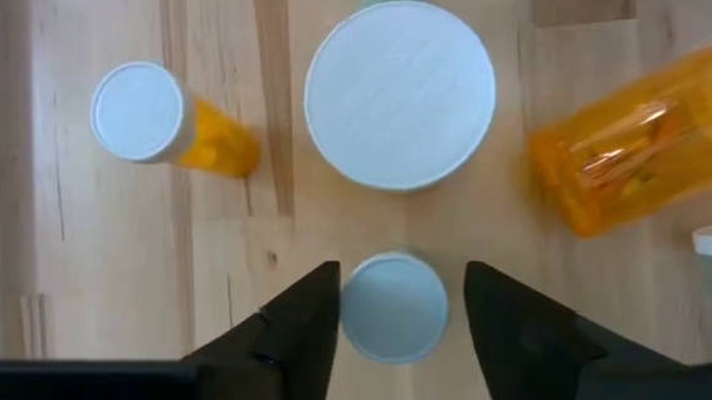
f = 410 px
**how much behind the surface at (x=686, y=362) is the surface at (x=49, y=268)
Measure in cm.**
Something like 3.7 cm.

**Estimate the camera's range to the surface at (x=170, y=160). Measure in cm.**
Approximately 11.7 cm.

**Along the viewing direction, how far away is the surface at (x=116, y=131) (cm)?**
Close to 10.9 cm.

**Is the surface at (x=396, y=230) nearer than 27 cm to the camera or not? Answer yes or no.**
Yes

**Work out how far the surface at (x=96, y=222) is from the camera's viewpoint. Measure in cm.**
Roughly 17.4 cm.

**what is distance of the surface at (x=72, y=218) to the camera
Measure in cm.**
The surface at (x=72, y=218) sits about 17.6 cm away.

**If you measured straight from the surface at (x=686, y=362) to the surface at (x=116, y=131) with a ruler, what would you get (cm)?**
Straight line: 19.9 cm.

